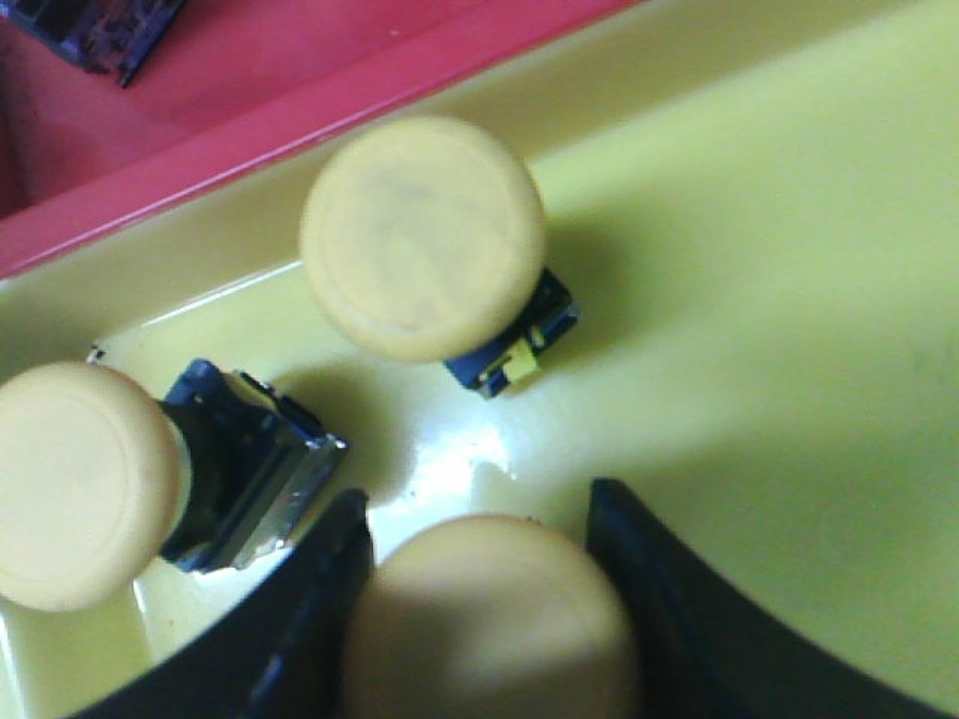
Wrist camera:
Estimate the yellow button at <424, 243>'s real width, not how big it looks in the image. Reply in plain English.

3.8 cm

